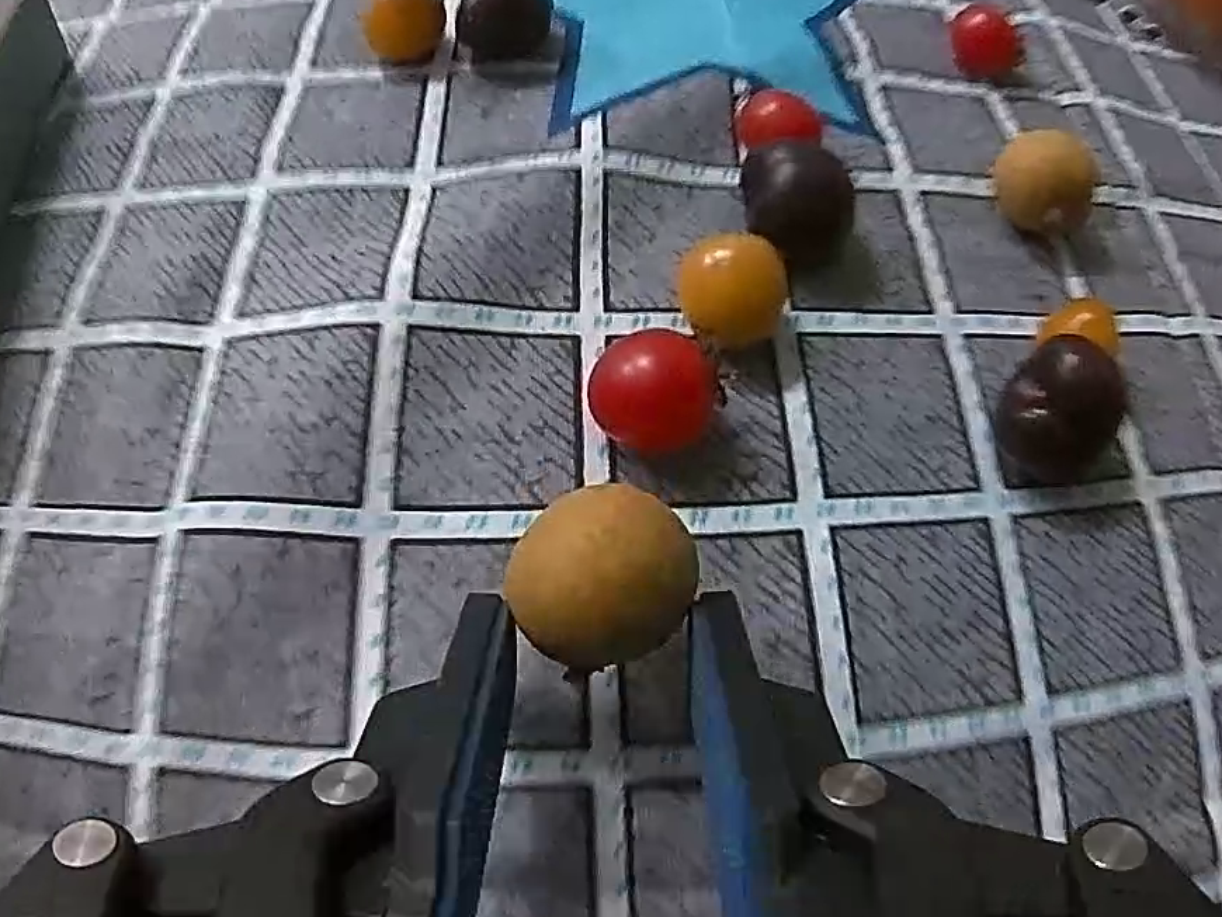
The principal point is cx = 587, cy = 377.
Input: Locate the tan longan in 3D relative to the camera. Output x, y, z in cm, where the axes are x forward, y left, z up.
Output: [11.3, 0.0, -2.3]
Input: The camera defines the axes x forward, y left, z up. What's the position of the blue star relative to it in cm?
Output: [23.4, -2.7, 11.3]
